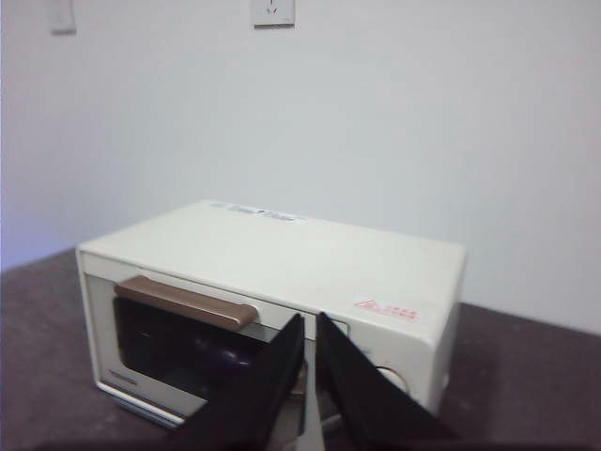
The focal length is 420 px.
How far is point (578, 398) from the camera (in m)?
0.543
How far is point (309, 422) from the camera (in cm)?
36.9
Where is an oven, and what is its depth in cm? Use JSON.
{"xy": [310, 255], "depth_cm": 42.8}
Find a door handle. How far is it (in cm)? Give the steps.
Location: (183, 303)
Endpoints: (182, 314), (188, 290)
Size in pixels = √((188 - 182)² + (314 - 290)²) = 25 px
Real size ≈ 2.2 cm
Distance from the camera = focal length × real size / size in pixels = 420 × 2.2 / 25 = 37.0 cm
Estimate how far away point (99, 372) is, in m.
0.490
